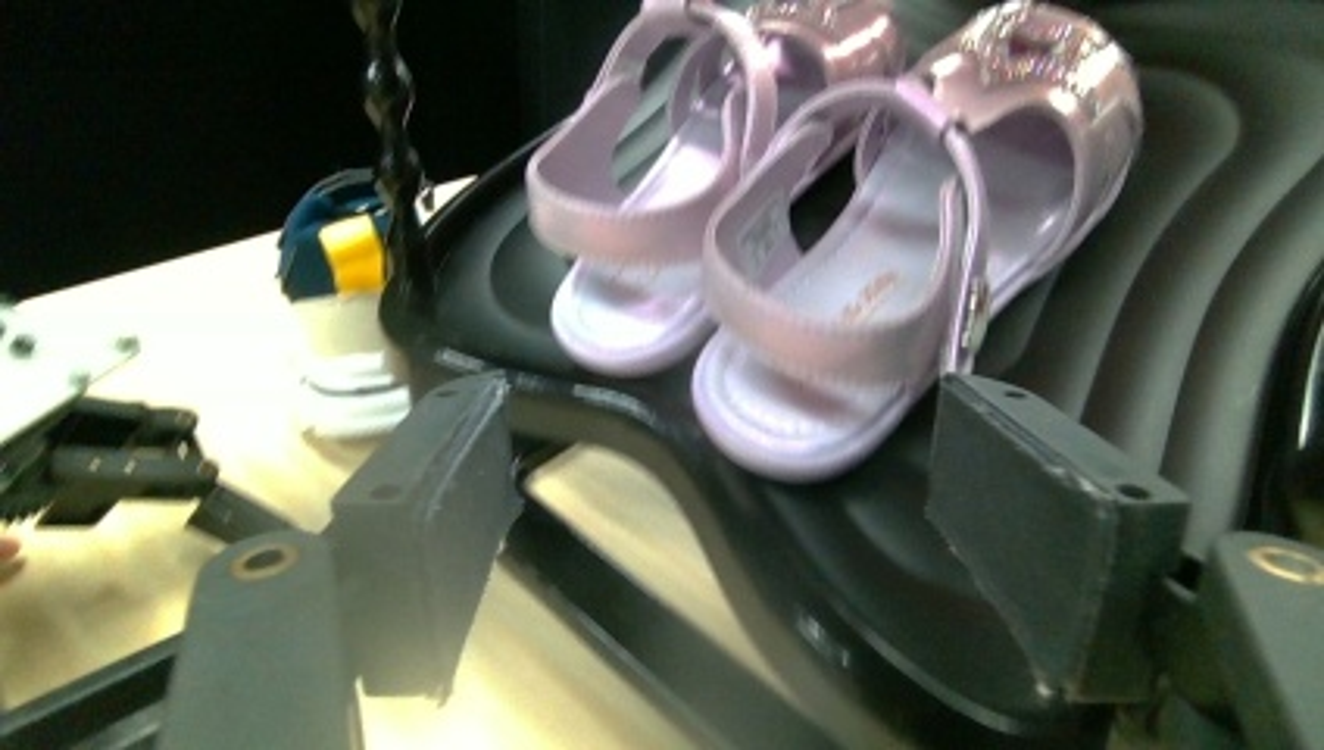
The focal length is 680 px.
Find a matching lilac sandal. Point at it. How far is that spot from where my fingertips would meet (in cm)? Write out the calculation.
Where the fingertips would meet: pixel (714, 426), depth: about 11.2 cm
Matching lilac sandal: pixel (1003, 95), depth: about 18.3 cm
Ahead = object depth - fingertip depth = 18.3 - 11.2 = 7.1 cm
Right of the fingertips: about 8.5 cm
Down from the fingertips: about -8.5 cm
Total distance = sqrt(ahead^2 + right^2 + down^2) = sqrt(7.1^2 + 8.5^2 + (-8.5)^2) = 14.0 cm
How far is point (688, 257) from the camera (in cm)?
17.4
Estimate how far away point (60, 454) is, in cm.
21.9
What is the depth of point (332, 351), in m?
0.311
